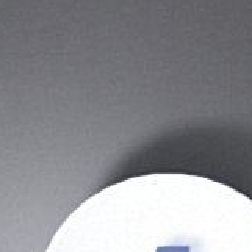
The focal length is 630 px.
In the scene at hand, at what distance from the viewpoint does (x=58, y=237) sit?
1.382 ft

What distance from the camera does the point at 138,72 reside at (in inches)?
18.01

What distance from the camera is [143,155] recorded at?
46.3 cm

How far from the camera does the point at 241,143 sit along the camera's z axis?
0.452 m

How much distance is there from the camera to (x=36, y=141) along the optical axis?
47.3 cm

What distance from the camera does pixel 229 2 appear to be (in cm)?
44.3

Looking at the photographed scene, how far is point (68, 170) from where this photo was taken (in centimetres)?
47.2
